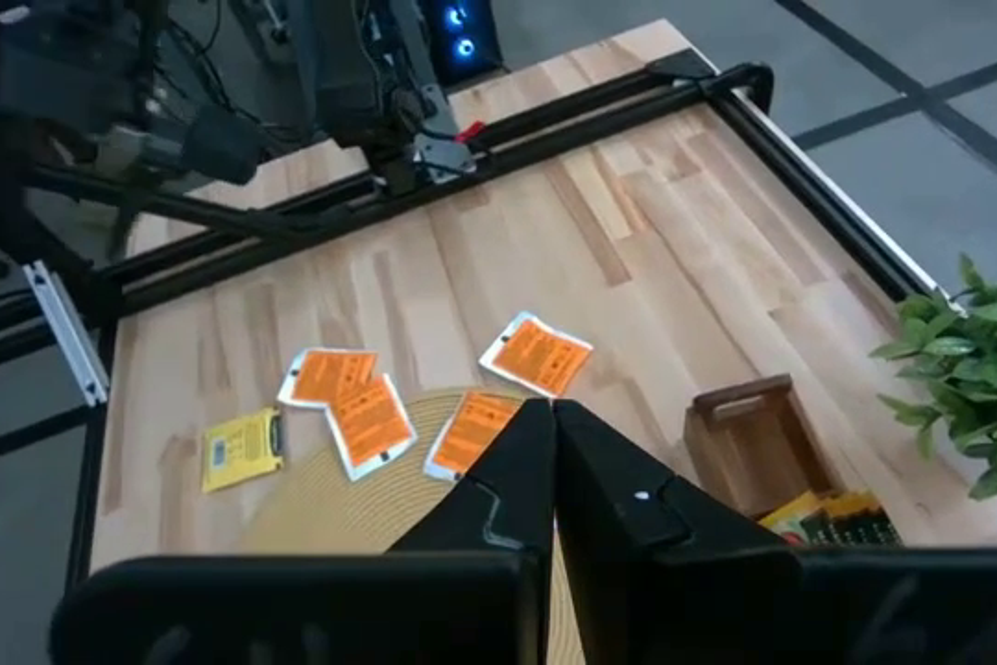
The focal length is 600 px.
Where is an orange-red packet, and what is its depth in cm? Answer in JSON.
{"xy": [484, 412], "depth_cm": 51.5}
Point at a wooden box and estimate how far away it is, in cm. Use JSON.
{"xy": [756, 455], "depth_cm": 44.8}
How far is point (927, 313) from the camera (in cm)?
40.3
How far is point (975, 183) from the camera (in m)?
1.58
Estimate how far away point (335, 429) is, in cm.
53.6
